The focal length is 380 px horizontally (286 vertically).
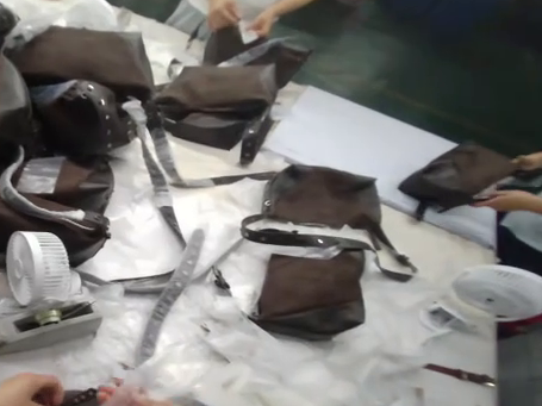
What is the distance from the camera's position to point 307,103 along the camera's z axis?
1.724 m

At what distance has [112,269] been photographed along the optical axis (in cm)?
75.5

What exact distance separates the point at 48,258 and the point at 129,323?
0.245 m

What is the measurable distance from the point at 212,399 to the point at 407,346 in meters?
0.479

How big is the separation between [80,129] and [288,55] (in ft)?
2.957

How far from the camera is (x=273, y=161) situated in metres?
1.298

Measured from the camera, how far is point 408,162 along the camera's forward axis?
161.3 centimetres

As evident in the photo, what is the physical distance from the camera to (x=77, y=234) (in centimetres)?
61.1

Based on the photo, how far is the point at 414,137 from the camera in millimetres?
1771

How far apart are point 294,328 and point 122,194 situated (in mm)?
577

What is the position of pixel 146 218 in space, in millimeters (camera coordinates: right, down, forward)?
(-278, 32, 910)

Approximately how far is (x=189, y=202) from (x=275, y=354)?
51.8 centimetres

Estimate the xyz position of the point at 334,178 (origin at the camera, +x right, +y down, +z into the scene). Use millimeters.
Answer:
(150, -76, 1232)

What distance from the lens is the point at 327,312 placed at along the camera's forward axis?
31.65 inches

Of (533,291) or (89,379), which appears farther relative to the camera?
(533,291)

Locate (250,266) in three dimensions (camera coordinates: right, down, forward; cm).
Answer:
(-3.8, 18.7, 92.8)

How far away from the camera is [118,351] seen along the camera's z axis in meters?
0.594

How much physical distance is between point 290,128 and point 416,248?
0.636 meters

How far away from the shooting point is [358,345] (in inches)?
32.92
